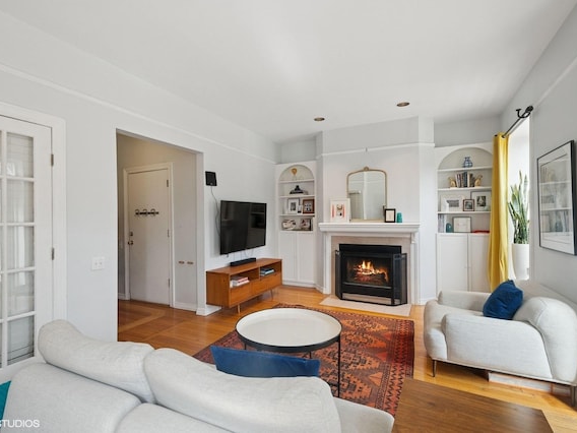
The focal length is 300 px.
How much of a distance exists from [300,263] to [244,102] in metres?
3.09

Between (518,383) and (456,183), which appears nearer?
(518,383)

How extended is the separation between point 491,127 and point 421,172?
1.28 m

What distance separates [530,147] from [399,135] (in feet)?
6.07

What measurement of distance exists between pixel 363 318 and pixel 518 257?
1995mm

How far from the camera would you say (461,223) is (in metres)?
4.67

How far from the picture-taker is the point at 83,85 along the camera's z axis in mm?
2589

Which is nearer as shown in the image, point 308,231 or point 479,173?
point 479,173

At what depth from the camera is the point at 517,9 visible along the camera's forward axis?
2.22 meters

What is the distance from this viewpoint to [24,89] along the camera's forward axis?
7.21 ft

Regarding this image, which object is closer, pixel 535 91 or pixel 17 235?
pixel 17 235

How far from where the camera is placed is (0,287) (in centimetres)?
211

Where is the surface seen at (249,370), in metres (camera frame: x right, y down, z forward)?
(-0.17, 0.68, 1.31)

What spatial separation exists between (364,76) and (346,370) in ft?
9.55

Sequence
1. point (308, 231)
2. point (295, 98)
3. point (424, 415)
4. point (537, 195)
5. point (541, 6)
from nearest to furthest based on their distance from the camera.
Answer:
point (424, 415) → point (541, 6) → point (537, 195) → point (295, 98) → point (308, 231)

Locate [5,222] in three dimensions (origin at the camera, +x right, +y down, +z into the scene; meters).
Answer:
(-2.06, 0.04, 2.11)

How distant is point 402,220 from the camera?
470 centimetres

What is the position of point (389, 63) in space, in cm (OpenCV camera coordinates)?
(99, -150, 295)

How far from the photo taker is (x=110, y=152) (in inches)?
111

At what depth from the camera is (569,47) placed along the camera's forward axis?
2317 millimetres

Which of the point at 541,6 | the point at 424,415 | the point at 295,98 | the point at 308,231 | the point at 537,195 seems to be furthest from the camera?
the point at 308,231

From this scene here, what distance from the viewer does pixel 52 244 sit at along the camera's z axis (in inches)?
93.0

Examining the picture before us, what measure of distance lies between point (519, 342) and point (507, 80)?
9.28 feet
